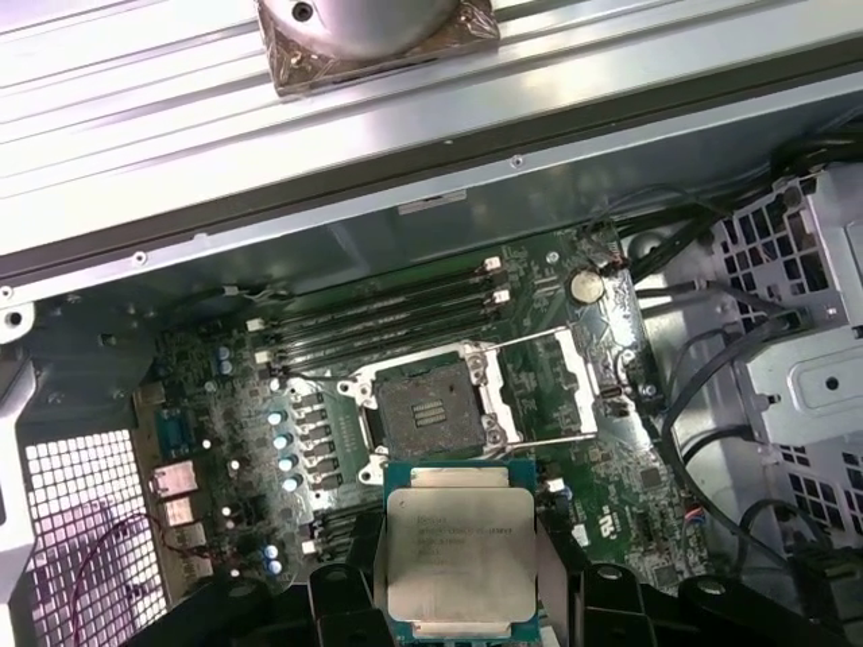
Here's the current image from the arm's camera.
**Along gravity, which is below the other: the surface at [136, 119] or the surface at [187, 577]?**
The surface at [136, 119]

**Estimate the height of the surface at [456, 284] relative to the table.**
35mm

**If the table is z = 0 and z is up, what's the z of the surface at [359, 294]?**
34mm

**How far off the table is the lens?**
368mm

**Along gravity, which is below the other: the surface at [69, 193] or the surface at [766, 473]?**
The surface at [69, 193]

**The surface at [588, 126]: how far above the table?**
180mm

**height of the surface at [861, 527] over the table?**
91mm

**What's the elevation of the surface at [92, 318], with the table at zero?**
126mm

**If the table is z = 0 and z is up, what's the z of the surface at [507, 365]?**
37mm

